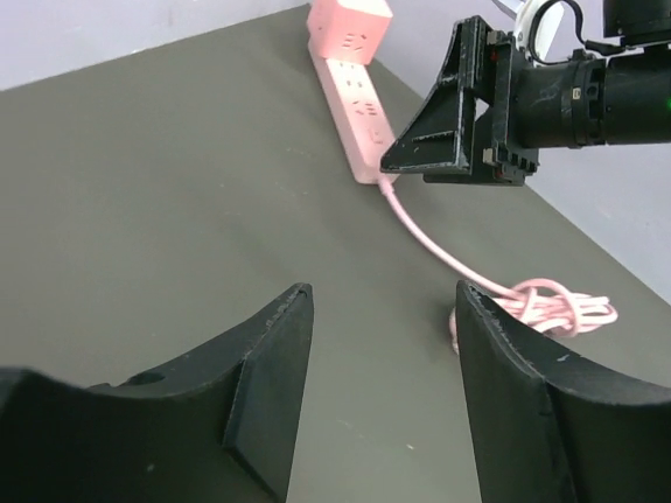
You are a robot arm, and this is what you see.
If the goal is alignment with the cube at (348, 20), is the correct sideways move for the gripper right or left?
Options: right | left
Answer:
left
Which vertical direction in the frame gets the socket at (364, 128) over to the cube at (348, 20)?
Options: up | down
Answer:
up
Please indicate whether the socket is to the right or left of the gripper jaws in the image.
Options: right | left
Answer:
left
